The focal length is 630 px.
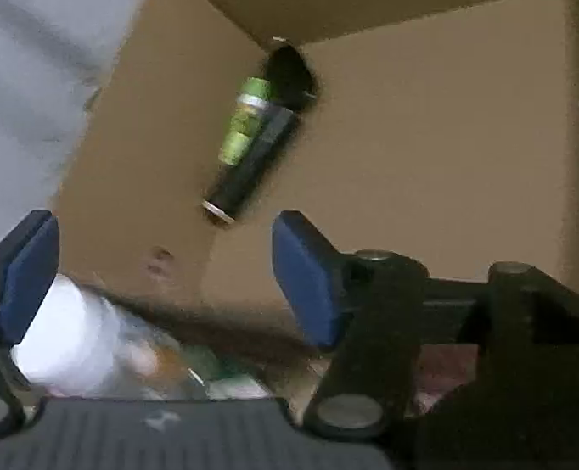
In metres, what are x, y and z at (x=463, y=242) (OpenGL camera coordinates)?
(0.086, -0.006, -0.305)

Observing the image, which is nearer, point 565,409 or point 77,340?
point 565,409

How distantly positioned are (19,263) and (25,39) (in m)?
1.313

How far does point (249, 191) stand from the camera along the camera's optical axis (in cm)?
39.5

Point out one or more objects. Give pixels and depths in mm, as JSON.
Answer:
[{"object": "black case", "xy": [291, 74], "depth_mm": 403}]

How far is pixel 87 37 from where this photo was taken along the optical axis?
1.315 meters

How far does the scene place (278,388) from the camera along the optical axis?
0.280 m

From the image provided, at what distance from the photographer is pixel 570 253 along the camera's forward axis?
10.49 inches

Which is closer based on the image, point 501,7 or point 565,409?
point 565,409

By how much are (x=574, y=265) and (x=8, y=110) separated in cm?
123.7

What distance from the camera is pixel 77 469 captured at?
5.4 cm

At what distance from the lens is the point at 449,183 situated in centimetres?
32.3

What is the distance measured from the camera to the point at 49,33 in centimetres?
124.9

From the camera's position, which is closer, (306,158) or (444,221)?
(444,221)

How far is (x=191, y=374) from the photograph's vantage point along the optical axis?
0.973 feet

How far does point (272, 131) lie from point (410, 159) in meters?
0.093

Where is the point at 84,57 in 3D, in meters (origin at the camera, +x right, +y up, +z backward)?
(-0.459, 0.395, -1.328)

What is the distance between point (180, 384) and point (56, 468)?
9.91 inches
